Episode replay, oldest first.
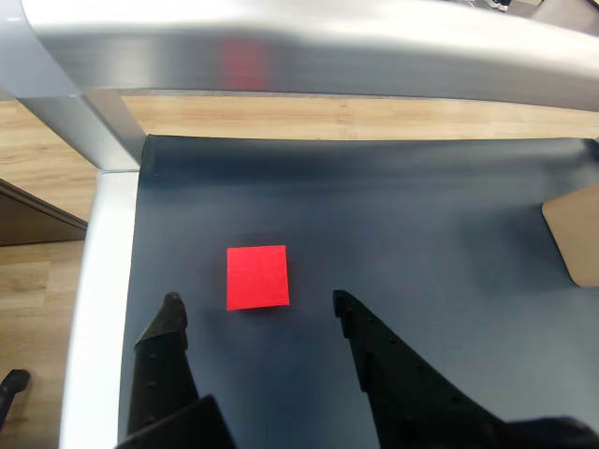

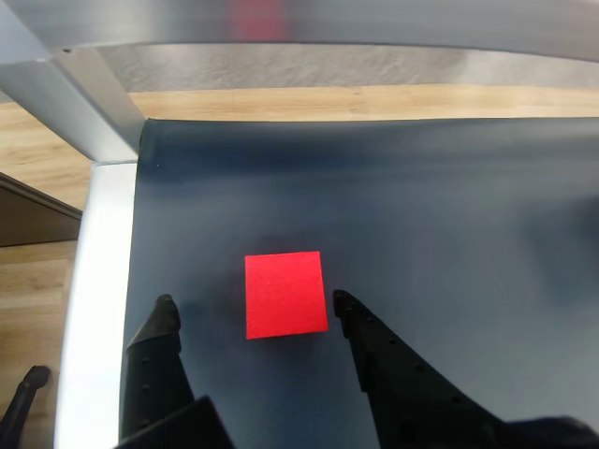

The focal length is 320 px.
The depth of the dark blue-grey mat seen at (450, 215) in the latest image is 19.8cm.
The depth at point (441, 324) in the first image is 19.3cm.
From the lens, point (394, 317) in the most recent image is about 17.5cm away.
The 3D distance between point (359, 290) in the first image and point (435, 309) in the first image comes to 4.7cm.
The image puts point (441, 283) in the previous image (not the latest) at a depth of 20.4cm.
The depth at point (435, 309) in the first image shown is 19.7cm.
